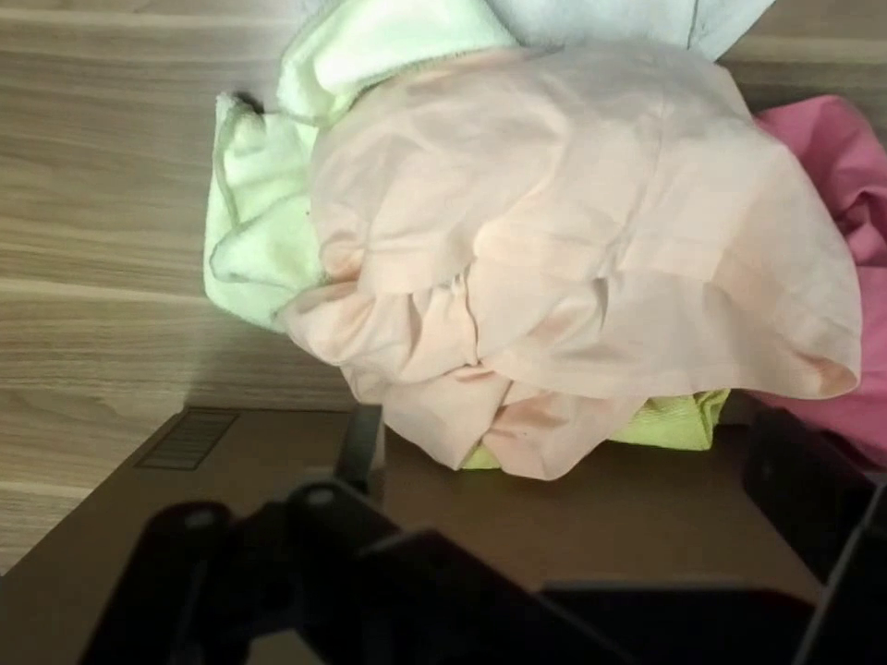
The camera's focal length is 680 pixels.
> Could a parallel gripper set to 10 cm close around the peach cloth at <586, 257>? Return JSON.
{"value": false}
